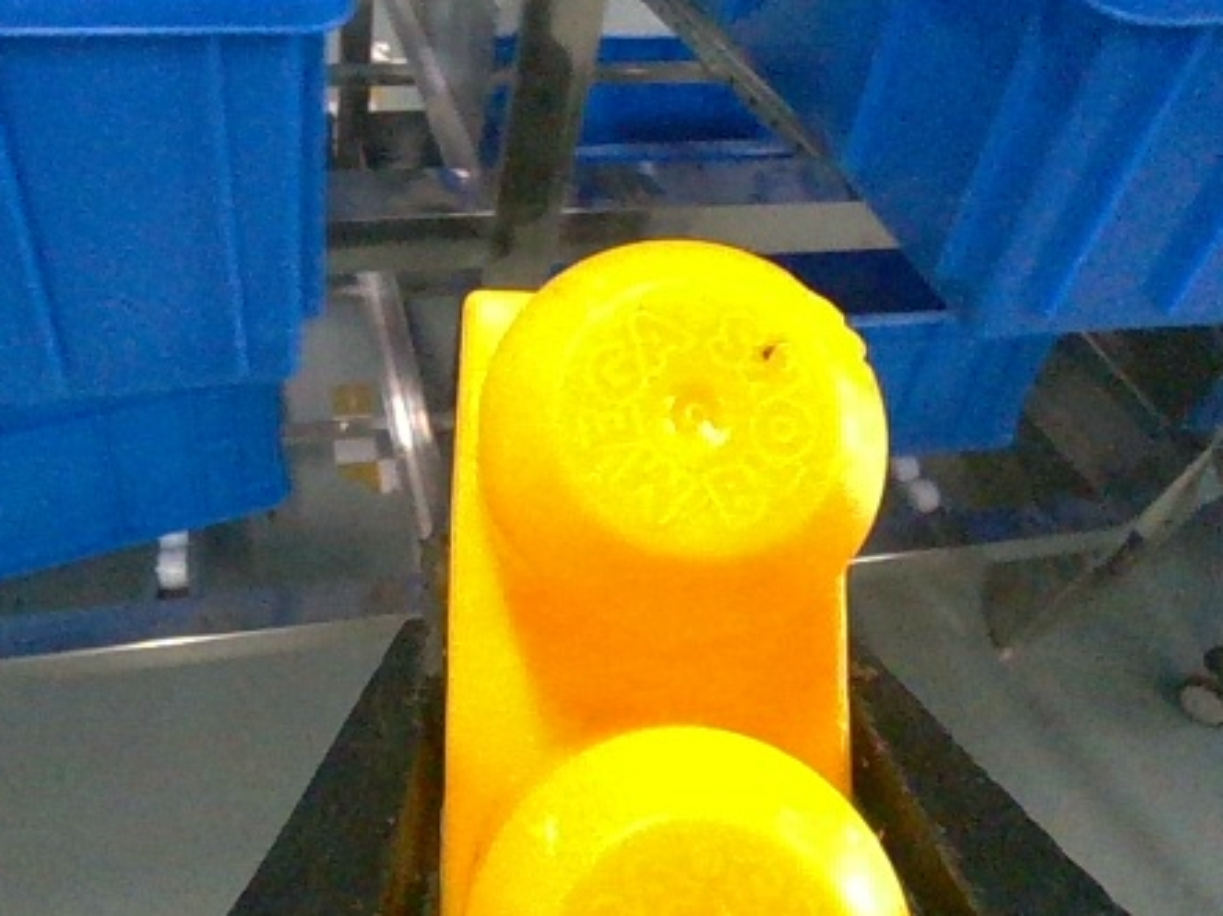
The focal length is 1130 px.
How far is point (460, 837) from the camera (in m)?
0.074
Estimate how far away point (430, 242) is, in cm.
59.0
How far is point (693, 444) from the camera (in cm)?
6.8
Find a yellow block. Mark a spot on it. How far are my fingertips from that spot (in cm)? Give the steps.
Where the fingertips would meet: at (623, 670), depth ≈ 10.0 cm
Yellow block: at (673, 557), depth ≈ 6.9 cm
Forward = object depth - fingertip depth = 6.9 - 10.0 = -3.1 cm
Right of the fingertips ≈ 0.0 cm
Down from the fingertips ≈ -1.4 cm
Straight-line distance = √(forward² + right² + down²) = √((-3.1)² + 0.0² + (-1.4)²) = 3.4 cm
